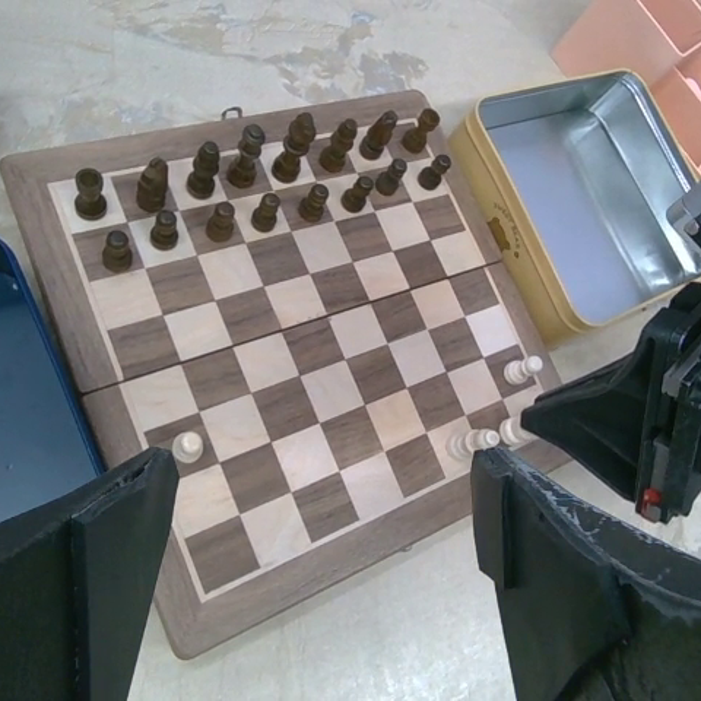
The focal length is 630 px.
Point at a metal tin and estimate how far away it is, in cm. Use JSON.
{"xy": [562, 146], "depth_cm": 53.2}
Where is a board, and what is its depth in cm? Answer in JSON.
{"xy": [314, 339], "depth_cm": 37.6}
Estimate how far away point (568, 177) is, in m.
0.524
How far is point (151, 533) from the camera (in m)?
0.128
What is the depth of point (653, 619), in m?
0.065
